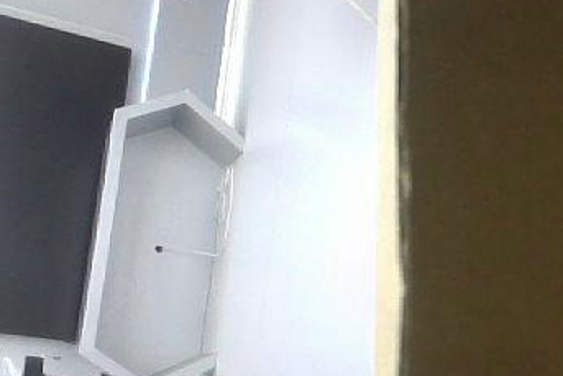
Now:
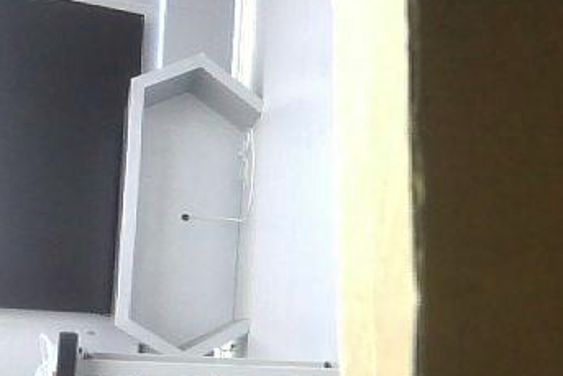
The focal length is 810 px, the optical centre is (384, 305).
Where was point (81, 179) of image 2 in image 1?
[56, 205]
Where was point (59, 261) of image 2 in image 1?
[28, 285]
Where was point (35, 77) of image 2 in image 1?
[17, 101]
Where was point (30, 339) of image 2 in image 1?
out of view
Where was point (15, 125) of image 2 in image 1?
out of view
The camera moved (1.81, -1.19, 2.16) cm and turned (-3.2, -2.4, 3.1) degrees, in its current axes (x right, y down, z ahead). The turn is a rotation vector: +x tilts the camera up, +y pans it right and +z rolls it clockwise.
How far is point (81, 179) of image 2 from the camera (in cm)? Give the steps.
In image 1: (56, 205)
Lens distortion: small
Without the rotation = (56, 205) rotated by (3.2, 2.4, -3.1) degrees = (86, 178)
Shift in x = 86 - 81 = 5 px, too small to triangulate
Depth ~ 399.2 cm
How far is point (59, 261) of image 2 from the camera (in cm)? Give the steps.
In image 1: (28, 285)
Lens distortion: small
Without the rotation = (28, 285) rotated by (3.2, 2.4, -3.1) degrees = (65, 258)
Shift in x = 65 - 59 = 6 px, too small to triangulate
Depth ~ 390.1 cm
